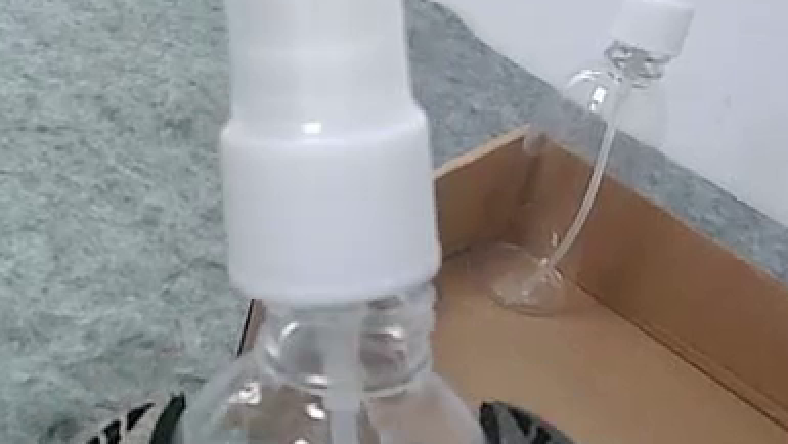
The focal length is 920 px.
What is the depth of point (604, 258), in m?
0.357
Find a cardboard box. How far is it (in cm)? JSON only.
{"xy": [731, 408], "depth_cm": 33.6}
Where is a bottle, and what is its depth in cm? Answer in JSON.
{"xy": [613, 95], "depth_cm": 30.6}
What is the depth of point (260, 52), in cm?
9.2
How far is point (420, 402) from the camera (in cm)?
10.8
